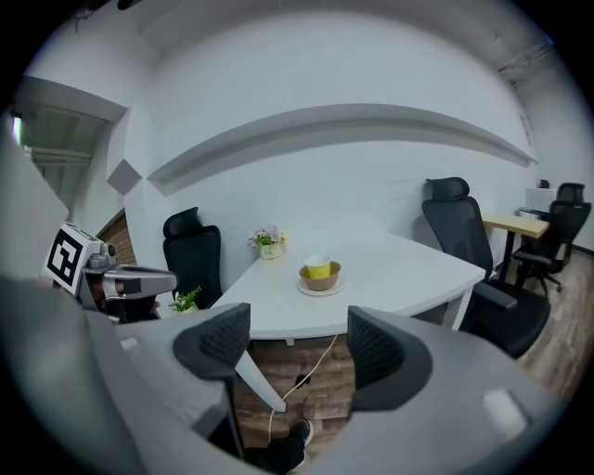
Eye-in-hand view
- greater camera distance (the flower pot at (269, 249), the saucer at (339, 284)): The flower pot.
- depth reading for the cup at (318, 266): 35 cm.
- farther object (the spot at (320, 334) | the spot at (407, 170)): The spot at (407, 170).
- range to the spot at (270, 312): 31 cm.
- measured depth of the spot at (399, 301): 25 cm.
